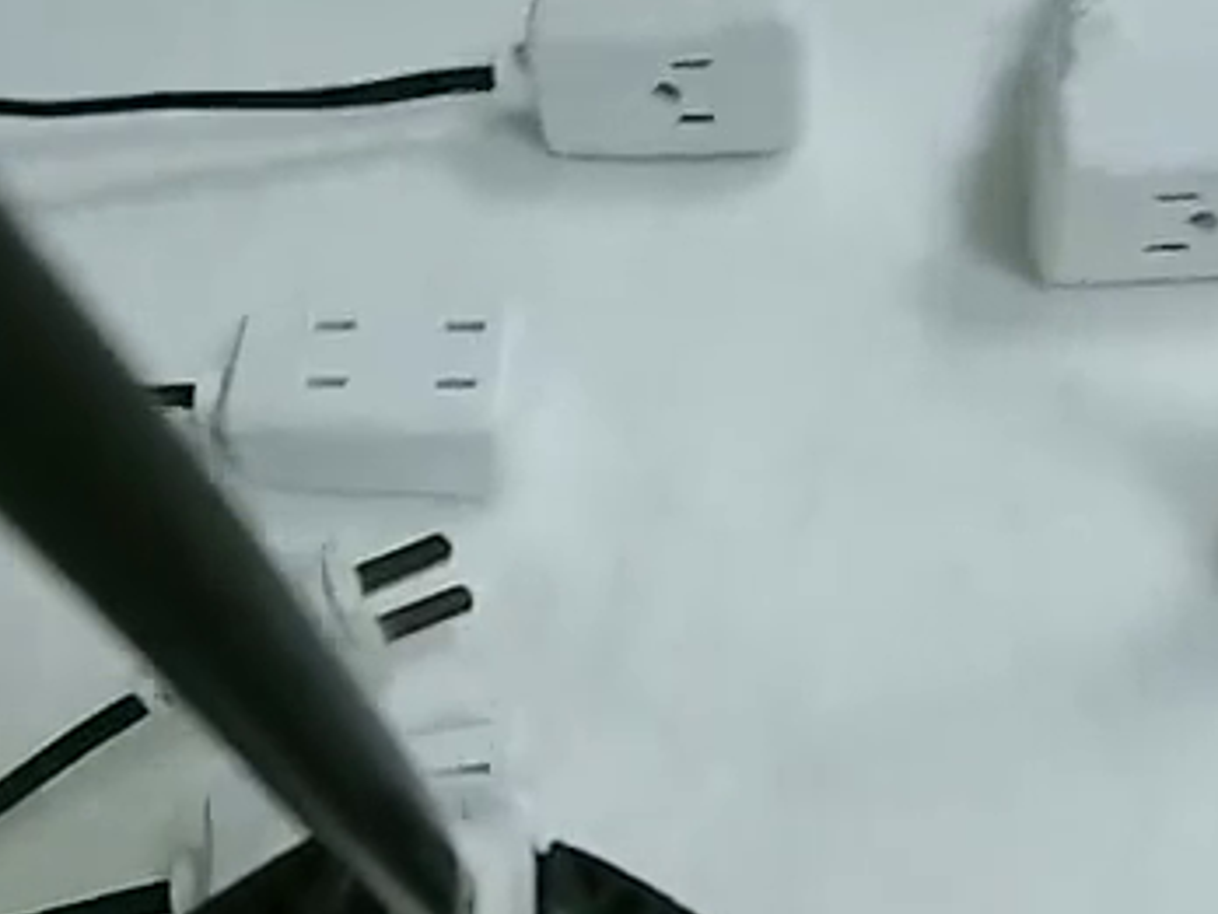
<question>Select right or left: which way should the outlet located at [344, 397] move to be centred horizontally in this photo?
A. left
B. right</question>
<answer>B</answer>
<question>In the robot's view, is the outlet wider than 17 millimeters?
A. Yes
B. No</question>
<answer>A</answer>
